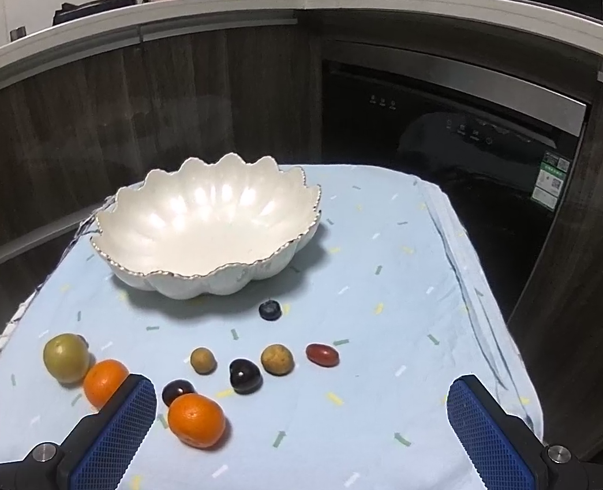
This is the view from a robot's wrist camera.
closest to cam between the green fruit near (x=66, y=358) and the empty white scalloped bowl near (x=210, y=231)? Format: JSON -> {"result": "green fruit"}
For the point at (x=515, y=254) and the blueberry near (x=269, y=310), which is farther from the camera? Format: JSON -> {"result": "point at (x=515, y=254)"}
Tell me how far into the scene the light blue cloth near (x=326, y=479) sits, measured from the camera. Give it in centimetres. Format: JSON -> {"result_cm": 21.3}
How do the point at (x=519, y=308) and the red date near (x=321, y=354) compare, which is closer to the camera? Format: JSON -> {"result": "red date near (x=321, y=354)"}
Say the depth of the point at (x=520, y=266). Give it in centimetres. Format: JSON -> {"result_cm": 53.0}
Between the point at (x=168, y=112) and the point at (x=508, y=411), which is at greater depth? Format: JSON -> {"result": "point at (x=168, y=112)"}
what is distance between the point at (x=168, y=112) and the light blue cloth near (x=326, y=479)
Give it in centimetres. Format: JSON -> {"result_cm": 70.4}
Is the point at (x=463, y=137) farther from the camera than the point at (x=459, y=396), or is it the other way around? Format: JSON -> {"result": "point at (x=463, y=137)"}
